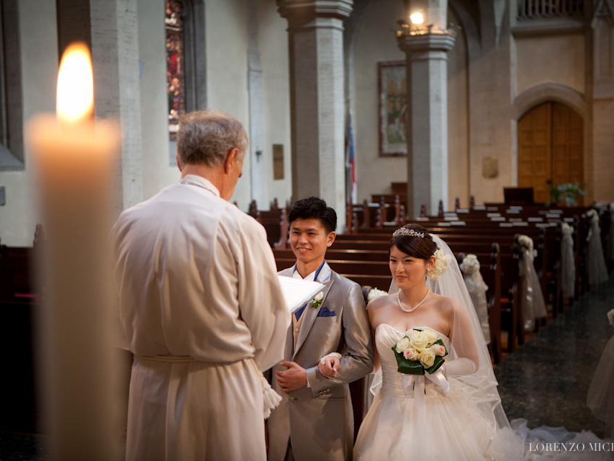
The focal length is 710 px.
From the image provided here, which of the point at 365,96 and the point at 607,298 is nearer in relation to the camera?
the point at 607,298

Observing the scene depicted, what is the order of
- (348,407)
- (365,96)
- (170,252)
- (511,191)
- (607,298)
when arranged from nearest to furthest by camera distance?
(170,252) < (348,407) < (607,298) < (511,191) < (365,96)

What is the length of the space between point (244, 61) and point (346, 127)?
14.2 ft

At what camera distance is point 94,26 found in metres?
5.58

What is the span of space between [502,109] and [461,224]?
9.42 meters

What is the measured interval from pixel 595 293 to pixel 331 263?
16.6ft

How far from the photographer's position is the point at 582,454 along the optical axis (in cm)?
389

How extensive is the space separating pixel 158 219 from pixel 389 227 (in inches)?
314

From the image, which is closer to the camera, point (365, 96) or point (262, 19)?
point (262, 19)

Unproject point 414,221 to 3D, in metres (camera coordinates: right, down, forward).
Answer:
(1.67, -0.14, 10.95)

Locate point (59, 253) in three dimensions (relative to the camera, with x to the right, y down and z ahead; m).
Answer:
(-0.26, 0.02, 0.74)

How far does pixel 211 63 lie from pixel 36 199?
14113 millimetres

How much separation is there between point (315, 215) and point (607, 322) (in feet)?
20.1

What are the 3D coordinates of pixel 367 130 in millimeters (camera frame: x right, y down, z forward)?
(1657, -2732, 19332)

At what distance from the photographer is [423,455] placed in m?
2.63

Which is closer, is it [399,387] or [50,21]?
[399,387]

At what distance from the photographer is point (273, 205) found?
49.6 ft

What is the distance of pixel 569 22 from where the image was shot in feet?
55.7

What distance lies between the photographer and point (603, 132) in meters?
16.7

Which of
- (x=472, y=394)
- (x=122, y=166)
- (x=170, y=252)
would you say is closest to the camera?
(x=170, y=252)

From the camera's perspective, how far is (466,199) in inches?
734

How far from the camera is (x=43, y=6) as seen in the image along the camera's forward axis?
1027cm

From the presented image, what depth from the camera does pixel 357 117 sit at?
1932 centimetres
